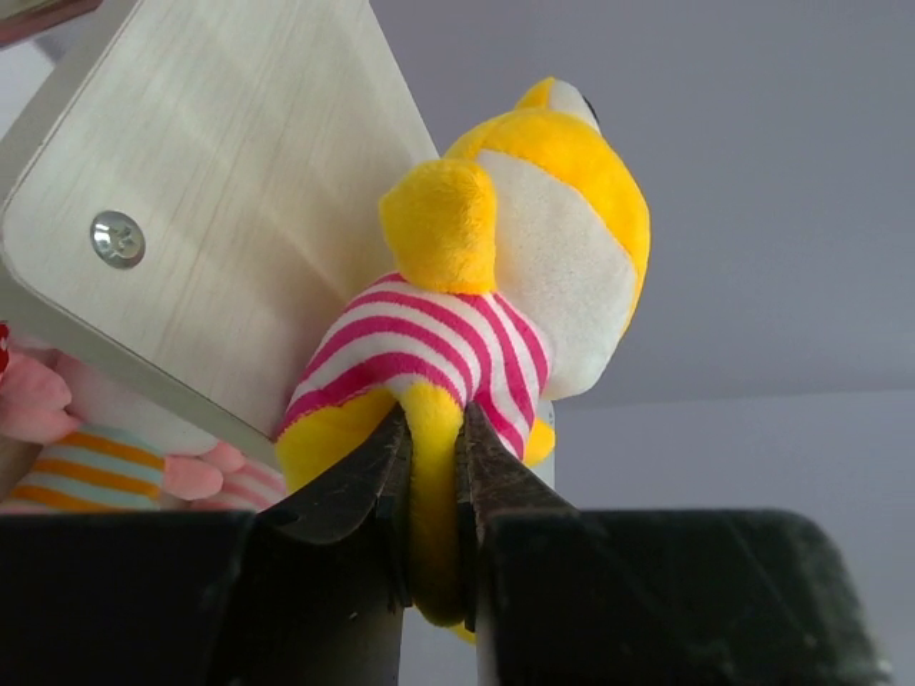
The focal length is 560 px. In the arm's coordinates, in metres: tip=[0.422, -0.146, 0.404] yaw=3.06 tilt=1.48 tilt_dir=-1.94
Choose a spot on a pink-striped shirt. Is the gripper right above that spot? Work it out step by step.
Pink-striped shirt: at (402, 335)
Spot straight below the gripper: (439, 411)
Offset right in the image ≈ -0.026 m
Offset up in the image ≈ 0.011 m
Image right, in the arm's axes = (cos(yaw), sin(yaw)) = (cos(3.06), sin(3.06)) = (-0.997, 0.082)
Image up, in the arm's axes = (-sin(yaw), cos(yaw)) = (-0.082, -0.997)
Move = offset right · image right + offset up · image up = -0.026 · (-0.997, 0.082) + 0.011 · (-0.082, -0.997) = (0.025, -0.013) m
New position = tip + move = (0.422, -0.146) + (0.025, -0.013) = (0.447, -0.159) m
Length of the move = √(0.025² + (-0.013)²) = 0.028 m
Lined up (within 0.02 m)? 0.028 ≥ 0.02, so no
